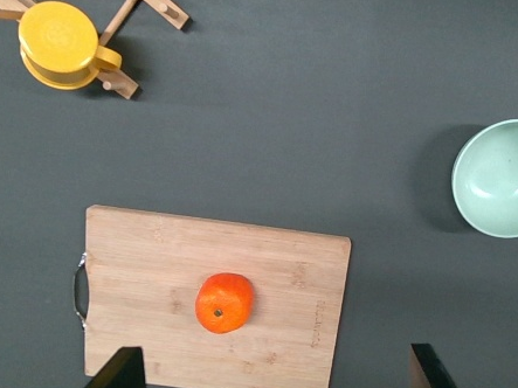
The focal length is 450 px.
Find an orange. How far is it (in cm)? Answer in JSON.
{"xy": [226, 302], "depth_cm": 52.8}
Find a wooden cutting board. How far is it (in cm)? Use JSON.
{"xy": [140, 268], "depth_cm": 58.0}
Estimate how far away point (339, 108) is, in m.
0.544
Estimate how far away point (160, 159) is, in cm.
55.9
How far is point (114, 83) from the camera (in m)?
0.505
